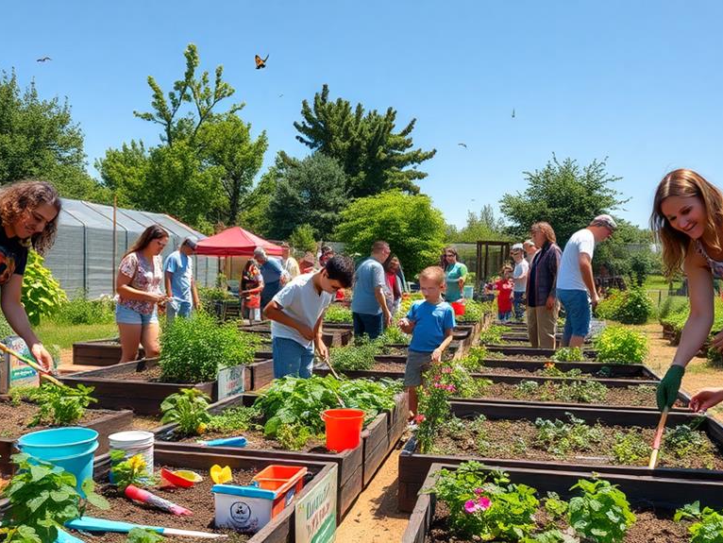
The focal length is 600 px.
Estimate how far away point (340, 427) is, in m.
3.572
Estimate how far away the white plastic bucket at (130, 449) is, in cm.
303.3
